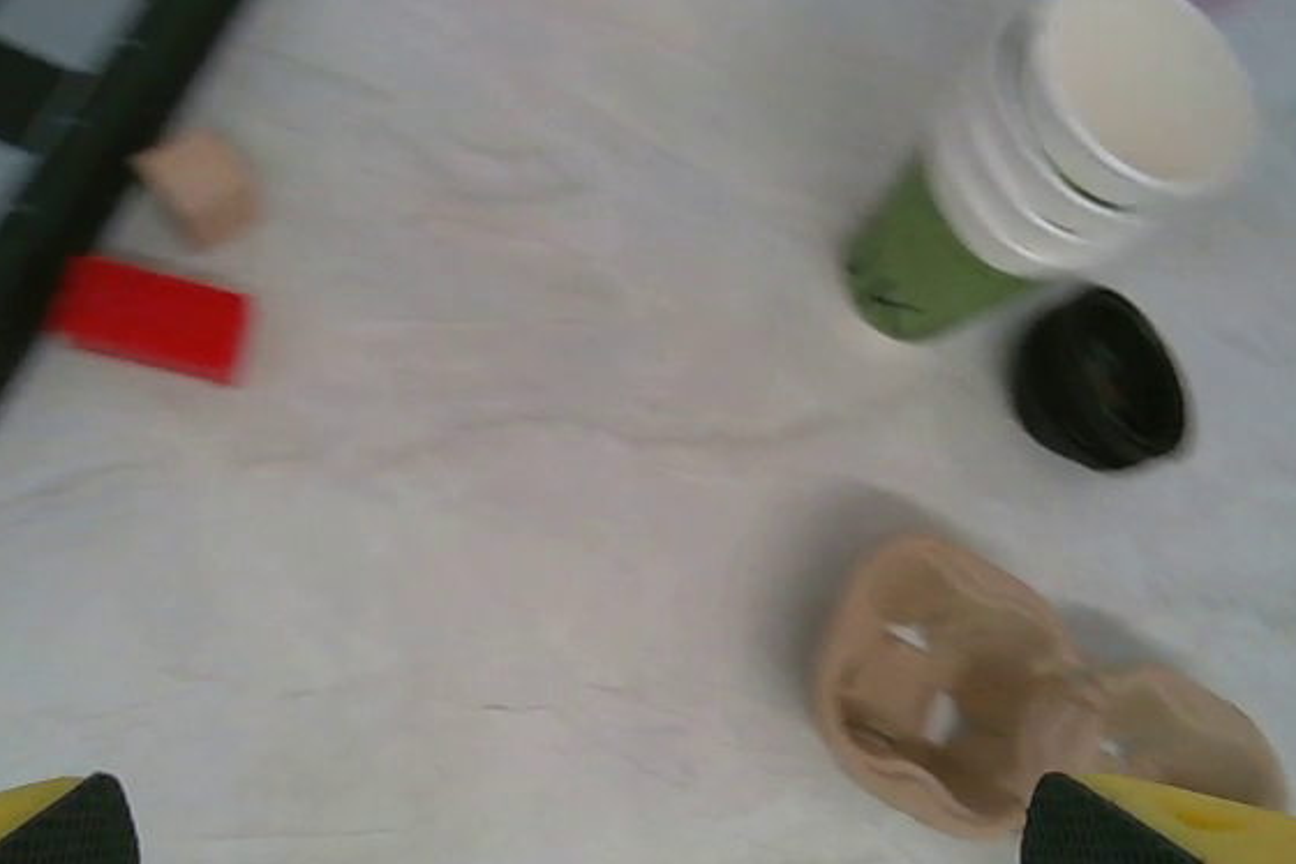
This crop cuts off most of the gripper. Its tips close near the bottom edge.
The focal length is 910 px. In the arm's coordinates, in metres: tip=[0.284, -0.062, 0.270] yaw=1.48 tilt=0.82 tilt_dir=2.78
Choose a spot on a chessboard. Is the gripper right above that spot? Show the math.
Chessboard: at (19, 56)
Spot straight below the gripper: (380, 798)
Offset right in the image ~ -0.148 m
Offset up in the image ~ 0.257 m
Image right, in the arm's axes = (cos(yaw), sin(yaw)) = (cos(1.48), sin(1.48)) = (0.091, 0.996)
Image up, in the arm's axes = (-sin(yaw), cos(yaw)) = (-0.996, 0.091)
Move = offset right * image right + offset up * image up = -0.148 * (0.091, 0.996) + 0.257 * (-0.996, 0.091) = (-0.269, -0.124) m
Goal = tip + move = (0.284, -0.062) + (-0.269, -0.124) = (0.015, -0.186) m
Distance to move = sqrt((-0.269)**2 + (-0.124)**2) = 0.296 m
Lined up (within 0.02 m)? 0.296 >= 0.02, so no
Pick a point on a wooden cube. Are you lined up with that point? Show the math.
Wooden cube: at (195, 172)
Spot straight below the gripper: (380, 798)
Offset right in the image ~ -0.085 m
Offset up in the image ~ 0.225 m
Image right, in the arm's axes = (cos(yaw), sin(yaw)) = (cos(1.48), sin(1.48)) = (0.091, 0.996)
Image up, in the arm's axes = (-sin(yaw), cos(yaw)) = (-0.996, 0.091)
Move = offset right * image right + offset up * image up = -0.085 * (0.091, 0.996) + 0.225 * (-0.996, 0.091) = (-0.232, -0.064) m
Goal = tip + move = (0.284, -0.062) + (-0.232, -0.064) = (0.052, -0.126) m
Distance to move = sqrt((-0.232)**2 + (-0.064)**2) = 0.241 m
Lined up (within 0.02 m)? 0.241 >= 0.02, so no
